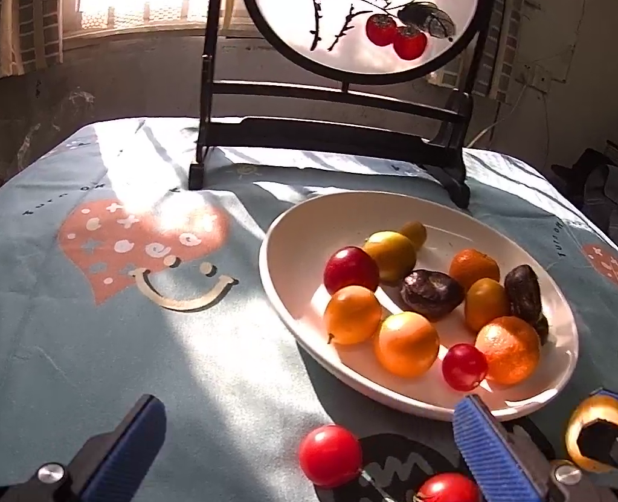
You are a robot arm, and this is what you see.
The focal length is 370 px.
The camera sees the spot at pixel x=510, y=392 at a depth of 20.6 cm.
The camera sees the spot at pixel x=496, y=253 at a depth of 33.6 cm.
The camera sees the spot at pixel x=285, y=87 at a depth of 42.6 cm.
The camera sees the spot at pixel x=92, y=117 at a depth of 85.4 cm.
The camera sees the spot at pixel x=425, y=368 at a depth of 20.0 cm.
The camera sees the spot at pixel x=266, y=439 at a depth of 17.4 cm.
